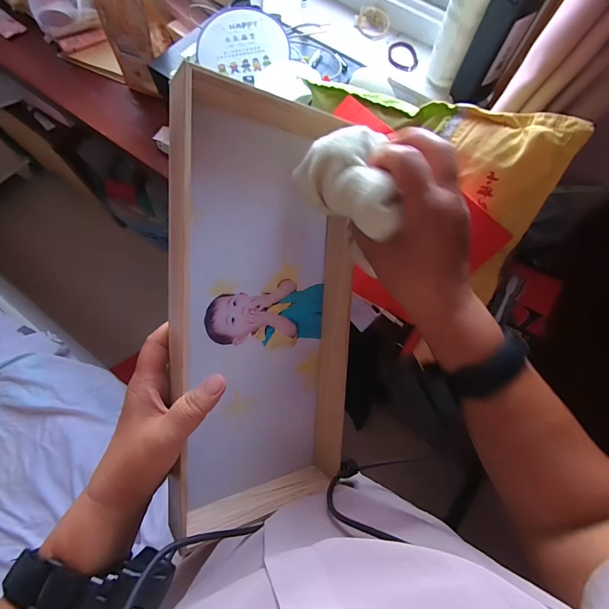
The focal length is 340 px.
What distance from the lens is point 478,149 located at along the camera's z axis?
385mm

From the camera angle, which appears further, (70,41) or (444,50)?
(70,41)

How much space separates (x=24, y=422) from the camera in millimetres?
814

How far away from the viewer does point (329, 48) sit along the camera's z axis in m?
0.64

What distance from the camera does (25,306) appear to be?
111.0 cm

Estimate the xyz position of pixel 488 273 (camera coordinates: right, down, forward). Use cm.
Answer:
(23.8, -3.9, 44.0)

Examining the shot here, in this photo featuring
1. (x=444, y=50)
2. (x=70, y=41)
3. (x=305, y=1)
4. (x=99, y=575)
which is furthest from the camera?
(x=70, y=41)

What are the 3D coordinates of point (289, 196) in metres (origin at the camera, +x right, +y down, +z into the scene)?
(-0.015, -0.105, 0.335)

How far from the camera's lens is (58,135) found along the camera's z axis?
3.605 ft

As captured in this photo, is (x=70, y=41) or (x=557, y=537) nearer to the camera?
(x=557, y=537)

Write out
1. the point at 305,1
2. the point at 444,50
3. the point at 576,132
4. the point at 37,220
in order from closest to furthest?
the point at 576,132, the point at 444,50, the point at 305,1, the point at 37,220

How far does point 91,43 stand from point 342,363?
0.96 metres

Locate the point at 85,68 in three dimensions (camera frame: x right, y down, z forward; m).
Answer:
(-0.527, -0.567, 0.825)

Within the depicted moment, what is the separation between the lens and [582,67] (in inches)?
13.94

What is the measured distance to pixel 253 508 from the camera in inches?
12.69

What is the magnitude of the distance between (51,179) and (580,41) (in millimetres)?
2050

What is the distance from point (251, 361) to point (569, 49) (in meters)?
0.45

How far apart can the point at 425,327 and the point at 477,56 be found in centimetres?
50.9

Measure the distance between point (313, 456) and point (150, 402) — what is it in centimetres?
19.9

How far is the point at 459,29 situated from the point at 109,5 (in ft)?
2.02

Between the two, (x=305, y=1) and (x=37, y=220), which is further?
(x=37, y=220)

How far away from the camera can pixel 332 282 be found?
35.5 centimetres

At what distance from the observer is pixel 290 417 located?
1.219 feet
